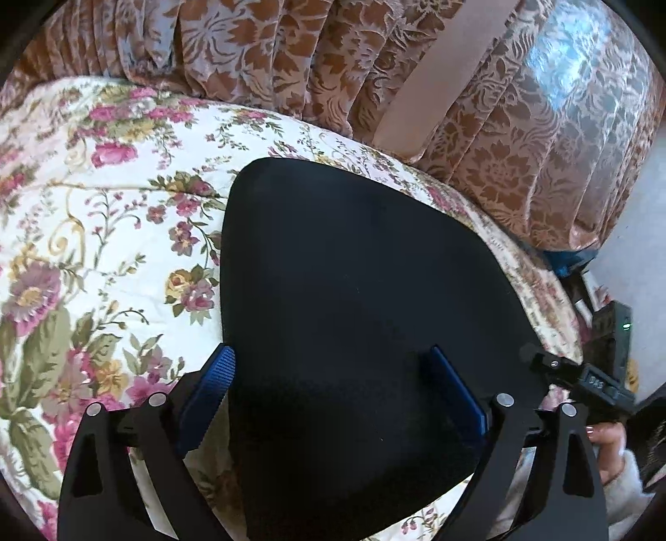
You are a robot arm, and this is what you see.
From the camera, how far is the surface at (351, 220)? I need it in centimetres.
15.9cm.
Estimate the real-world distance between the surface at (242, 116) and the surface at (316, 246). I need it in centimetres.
30.8cm.
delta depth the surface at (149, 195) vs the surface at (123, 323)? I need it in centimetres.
5.5cm.
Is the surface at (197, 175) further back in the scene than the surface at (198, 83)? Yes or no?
No.
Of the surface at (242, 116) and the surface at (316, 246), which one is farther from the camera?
The surface at (242, 116).
